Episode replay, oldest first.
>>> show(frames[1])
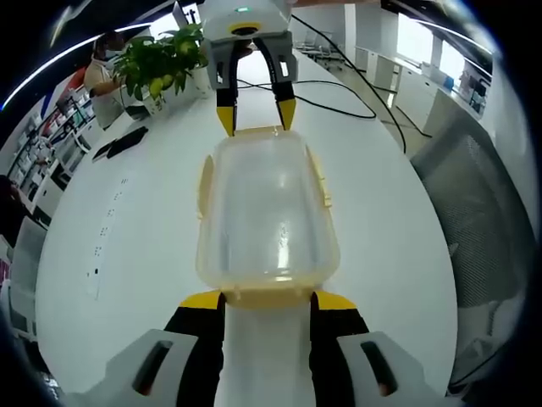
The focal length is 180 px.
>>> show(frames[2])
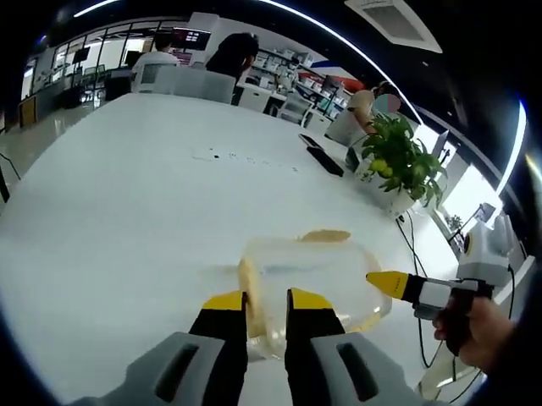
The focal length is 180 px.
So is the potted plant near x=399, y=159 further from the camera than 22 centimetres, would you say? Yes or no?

Yes

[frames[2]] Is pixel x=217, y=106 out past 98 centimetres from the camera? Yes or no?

No

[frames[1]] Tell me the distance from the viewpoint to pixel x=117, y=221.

24.7 centimetres

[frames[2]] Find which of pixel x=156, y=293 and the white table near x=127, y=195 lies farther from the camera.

The white table near x=127, y=195

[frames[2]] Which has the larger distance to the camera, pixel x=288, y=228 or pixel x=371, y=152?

Pixel x=371, y=152

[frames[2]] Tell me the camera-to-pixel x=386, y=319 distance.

21.8 centimetres

